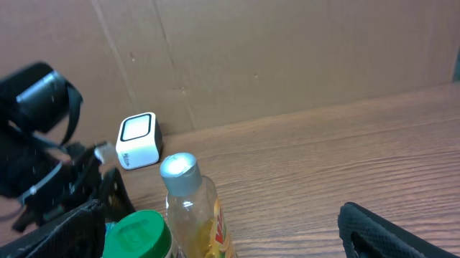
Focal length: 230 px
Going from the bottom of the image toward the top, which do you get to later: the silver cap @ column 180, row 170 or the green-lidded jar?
the silver cap
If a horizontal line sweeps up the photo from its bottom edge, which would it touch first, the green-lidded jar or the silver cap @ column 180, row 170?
the green-lidded jar
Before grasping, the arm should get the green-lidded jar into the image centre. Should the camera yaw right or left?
left
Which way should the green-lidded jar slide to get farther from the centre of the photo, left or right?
left
